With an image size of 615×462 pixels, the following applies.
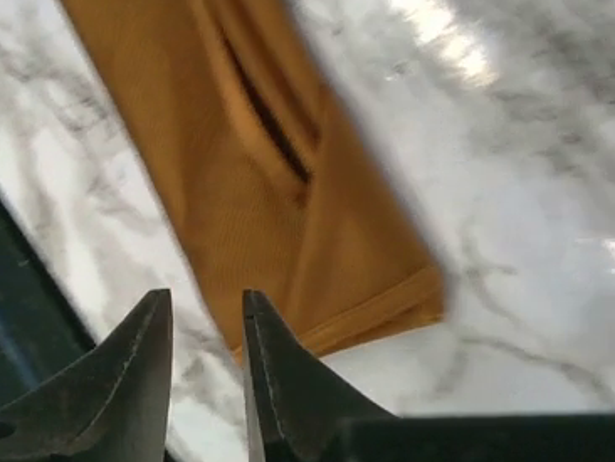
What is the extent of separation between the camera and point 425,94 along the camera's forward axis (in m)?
0.198

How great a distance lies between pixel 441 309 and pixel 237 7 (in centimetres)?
11.4

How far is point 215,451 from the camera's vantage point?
0.303 metres

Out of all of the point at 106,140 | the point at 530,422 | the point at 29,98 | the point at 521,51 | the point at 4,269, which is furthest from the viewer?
the point at 4,269

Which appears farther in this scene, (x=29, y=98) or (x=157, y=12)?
(x=29, y=98)

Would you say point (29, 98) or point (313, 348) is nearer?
point (313, 348)

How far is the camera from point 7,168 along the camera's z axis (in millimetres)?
330

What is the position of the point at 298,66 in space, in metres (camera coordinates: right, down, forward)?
(-0.003, -0.051, 0.204)

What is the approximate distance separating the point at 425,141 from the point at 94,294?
19.3 centimetres

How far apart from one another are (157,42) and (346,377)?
0.138 metres

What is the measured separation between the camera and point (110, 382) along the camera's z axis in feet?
0.298

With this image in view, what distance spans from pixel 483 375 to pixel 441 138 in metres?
0.076

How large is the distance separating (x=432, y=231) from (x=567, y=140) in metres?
0.048

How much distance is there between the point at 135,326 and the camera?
117mm

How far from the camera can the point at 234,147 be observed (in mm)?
213

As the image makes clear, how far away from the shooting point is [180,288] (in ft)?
0.928

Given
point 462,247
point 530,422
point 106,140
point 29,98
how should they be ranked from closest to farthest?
point 530,422 < point 462,247 < point 106,140 < point 29,98

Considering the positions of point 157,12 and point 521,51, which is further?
point 157,12

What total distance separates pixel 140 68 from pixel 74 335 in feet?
0.568

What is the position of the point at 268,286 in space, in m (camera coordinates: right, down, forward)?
(-0.014, 0.019, 0.226)

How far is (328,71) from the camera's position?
0.212m

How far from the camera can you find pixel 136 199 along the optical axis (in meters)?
0.281

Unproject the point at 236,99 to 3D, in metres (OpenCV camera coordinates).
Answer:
(-0.022, -0.041, 0.204)
